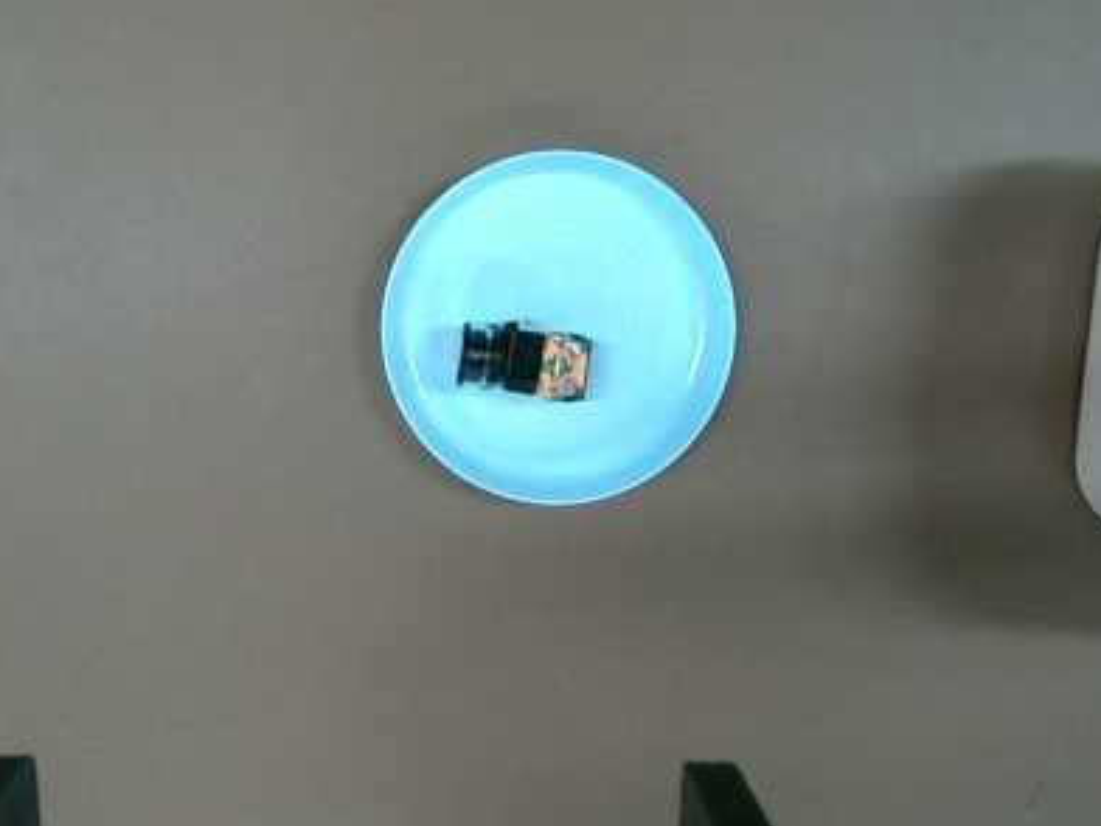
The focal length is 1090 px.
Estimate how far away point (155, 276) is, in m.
0.58
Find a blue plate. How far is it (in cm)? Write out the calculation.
Location: (571, 243)
Edges: (383, 328), (734, 328)
Size in pixels = 734 - 383 = 351 px
Physical size ≈ 18.5 cm
Distance = focal length × physical size / size in pixels = 1090 × 18.5 / 351 = 57.5 cm
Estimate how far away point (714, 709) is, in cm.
61.0
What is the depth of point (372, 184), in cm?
58.0
